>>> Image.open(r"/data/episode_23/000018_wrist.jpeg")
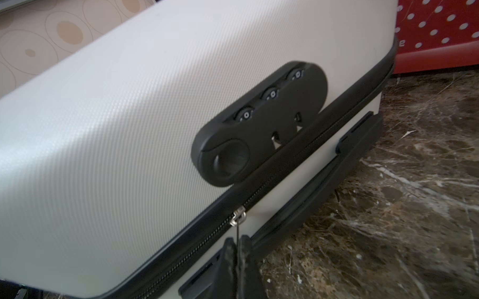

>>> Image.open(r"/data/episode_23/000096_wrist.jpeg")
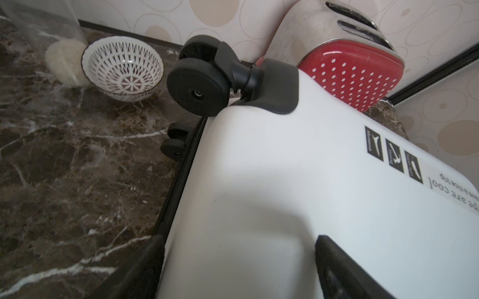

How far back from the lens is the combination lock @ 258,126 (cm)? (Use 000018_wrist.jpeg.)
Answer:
10
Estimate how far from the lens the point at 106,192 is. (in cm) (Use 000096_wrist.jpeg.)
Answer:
26
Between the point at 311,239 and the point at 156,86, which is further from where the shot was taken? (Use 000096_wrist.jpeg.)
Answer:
point at 156,86
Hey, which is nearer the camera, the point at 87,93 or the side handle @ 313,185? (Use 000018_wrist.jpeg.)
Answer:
point at 87,93
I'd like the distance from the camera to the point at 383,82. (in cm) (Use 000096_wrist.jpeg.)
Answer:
35
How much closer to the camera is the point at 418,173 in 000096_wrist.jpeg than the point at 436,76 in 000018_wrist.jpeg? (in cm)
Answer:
8
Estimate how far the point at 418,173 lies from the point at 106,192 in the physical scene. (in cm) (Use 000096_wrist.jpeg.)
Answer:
38
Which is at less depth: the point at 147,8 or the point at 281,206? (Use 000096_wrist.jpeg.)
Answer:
point at 281,206
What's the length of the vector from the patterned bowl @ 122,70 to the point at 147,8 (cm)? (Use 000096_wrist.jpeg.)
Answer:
15
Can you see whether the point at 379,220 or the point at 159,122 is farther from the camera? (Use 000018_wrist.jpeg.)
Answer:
point at 379,220
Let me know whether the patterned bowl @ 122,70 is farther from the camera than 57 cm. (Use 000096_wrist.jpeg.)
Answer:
no
